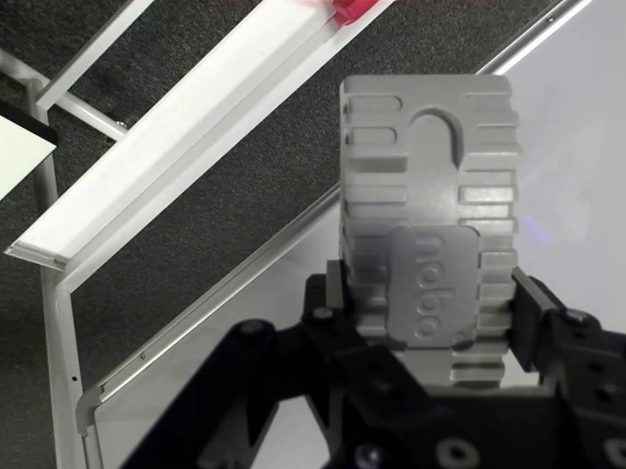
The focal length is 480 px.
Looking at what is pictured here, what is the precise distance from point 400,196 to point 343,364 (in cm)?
5.9

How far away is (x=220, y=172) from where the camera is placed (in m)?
1.638

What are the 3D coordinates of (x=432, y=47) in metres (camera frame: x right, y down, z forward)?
(0.394, -0.619, 1.545)

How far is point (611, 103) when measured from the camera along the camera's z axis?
0.394 meters

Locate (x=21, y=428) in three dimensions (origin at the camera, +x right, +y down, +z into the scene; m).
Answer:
(-1.247, 0.837, 2.118)

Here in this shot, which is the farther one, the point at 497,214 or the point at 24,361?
the point at 24,361

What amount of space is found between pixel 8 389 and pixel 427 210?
220.5 cm

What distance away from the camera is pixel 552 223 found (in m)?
0.409

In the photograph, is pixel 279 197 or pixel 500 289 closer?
pixel 500 289

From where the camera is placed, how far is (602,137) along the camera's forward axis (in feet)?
1.299

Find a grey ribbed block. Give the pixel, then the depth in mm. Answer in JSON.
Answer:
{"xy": [429, 196], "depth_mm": 139}

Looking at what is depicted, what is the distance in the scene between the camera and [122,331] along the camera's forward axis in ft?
6.417

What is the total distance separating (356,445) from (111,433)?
1.787 feet

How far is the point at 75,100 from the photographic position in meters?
1.236

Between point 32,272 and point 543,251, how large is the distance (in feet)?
5.109

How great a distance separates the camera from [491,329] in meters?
0.144

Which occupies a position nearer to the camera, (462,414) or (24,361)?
(462,414)

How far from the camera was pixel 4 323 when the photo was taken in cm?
164.8
